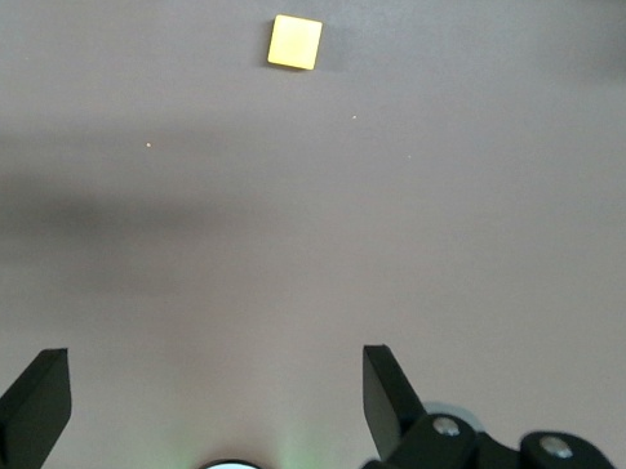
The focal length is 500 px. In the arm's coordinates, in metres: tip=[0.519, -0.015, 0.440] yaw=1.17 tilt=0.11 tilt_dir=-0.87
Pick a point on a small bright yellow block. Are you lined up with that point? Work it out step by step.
Small bright yellow block: at (293, 47)
Where the gripper would land: (255, 146)
Gap right in the picture ≈ 0.042 m
Gap up in the picture ≈ 0.113 m
Picture right, in the arm's axes = (cos(yaw), sin(yaw)) = (cos(1.17), sin(1.17)) = (0.390, 0.921)
Picture up, in the arm's axes = (-sin(yaw), cos(yaw)) = (-0.921, 0.390)
Move = gap right * picture right + gap up * picture up = 0.042 * (0.390, 0.921) + 0.113 * (-0.921, 0.390) = (-0.088, 0.083) m
Goal = tip + move = (0.519, -0.015) + (-0.088, 0.083) = (0.431, 0.068) m
Distance to move = sqrt((-0.088)^2 + 0.083^2) = 0.121 m
Lined up (within 0.02 m)? 0.121 >= 0.02, so no
